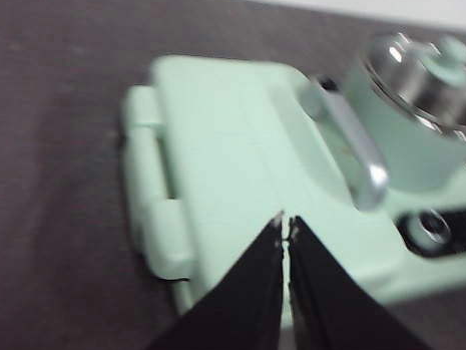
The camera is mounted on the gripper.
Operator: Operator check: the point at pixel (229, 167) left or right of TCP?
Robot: Left
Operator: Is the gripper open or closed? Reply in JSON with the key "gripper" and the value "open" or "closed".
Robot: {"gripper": "closed"}
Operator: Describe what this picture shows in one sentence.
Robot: A dark gripper reaches in from the bottom towards a pale green, stove-like object with a matching lidded pot on its right, all on a dark brown surface.
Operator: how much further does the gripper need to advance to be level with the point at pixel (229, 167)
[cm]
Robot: Approx. 20 centimeters
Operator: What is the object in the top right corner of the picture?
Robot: A pale green pot with a shiny lid
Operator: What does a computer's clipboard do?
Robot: It temporarily holds something you have copied or cut so you can paste it elsewhere.
